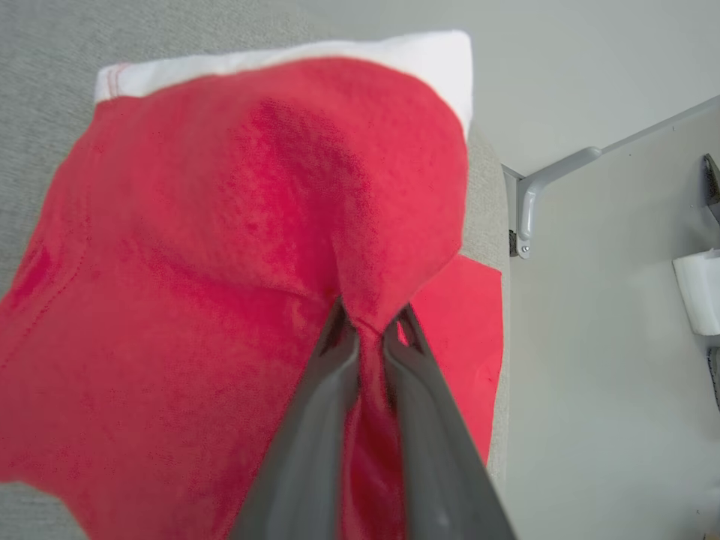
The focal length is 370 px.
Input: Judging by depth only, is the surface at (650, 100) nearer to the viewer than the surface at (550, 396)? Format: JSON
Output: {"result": true}
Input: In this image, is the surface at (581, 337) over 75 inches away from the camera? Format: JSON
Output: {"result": false}
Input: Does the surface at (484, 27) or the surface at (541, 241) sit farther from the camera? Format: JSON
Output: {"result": "surface at (541, 241)"}
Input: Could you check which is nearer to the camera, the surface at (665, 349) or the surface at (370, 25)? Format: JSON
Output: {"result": "surface at (370, 25)"}
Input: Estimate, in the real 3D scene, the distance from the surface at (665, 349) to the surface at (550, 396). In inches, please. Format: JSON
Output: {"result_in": 25.4}
